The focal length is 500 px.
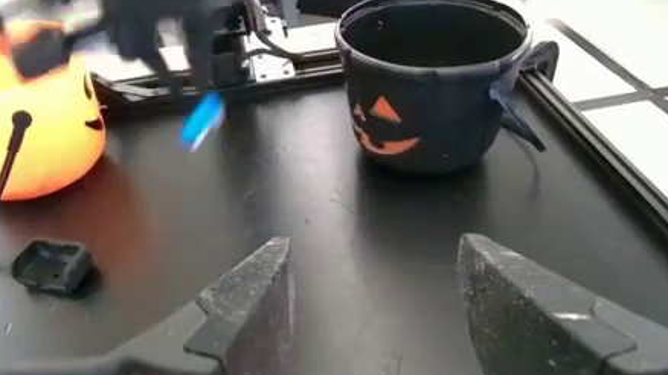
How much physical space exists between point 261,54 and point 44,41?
1.302ft

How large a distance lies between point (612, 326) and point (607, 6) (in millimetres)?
3106

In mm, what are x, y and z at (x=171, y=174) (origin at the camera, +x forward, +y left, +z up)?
(532, 175, 14)

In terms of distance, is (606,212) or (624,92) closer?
(606,212)

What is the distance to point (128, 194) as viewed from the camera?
0.51m

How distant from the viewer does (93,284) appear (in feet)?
1.40

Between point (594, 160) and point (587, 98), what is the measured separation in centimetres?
173.2

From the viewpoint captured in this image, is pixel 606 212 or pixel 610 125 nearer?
pixel 606 212

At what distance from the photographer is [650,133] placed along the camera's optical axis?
6.000ft

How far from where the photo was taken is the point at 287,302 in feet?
0.31

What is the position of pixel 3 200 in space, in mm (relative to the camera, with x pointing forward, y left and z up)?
(513, 346, -14)

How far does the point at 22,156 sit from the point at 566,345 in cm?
49.9

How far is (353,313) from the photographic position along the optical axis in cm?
39.2

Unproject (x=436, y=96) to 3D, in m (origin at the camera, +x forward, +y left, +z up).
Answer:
(0.411, -0.085, 0.075)

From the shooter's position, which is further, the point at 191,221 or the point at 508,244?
the point at 191,221

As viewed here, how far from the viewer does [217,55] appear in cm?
60.3

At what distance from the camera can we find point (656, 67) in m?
2.17

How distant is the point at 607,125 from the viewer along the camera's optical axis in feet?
6.18

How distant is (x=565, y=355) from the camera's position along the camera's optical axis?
0.223 ft

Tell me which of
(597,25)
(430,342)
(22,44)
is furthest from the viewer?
(597,25)

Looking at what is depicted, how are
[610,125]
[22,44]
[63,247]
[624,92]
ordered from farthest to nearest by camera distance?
1. [624,92]
2. [610,125]
3. [63,247]
4. [22,44]

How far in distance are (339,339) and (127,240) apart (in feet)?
0.74

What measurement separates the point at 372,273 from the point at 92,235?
26.9 cm
